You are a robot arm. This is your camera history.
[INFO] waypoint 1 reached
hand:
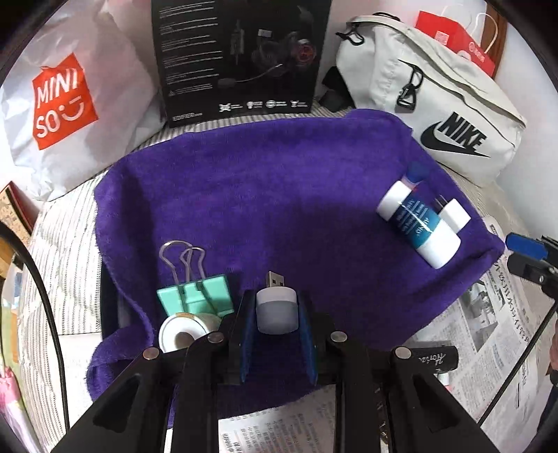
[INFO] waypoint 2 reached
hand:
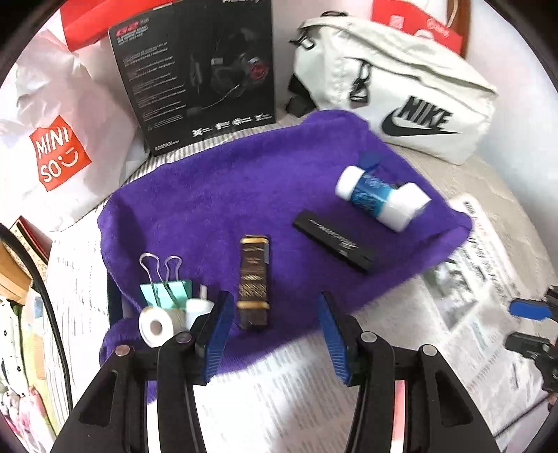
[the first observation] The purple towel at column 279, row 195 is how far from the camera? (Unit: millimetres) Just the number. 176
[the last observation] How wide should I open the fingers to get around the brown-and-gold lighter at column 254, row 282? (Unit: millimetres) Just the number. 22
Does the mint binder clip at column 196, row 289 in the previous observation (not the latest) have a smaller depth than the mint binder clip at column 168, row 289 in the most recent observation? Yes
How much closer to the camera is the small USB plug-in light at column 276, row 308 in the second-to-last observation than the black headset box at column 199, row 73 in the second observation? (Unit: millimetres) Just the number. 97
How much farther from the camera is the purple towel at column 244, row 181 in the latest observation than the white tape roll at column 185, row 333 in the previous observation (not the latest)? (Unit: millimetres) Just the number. 144
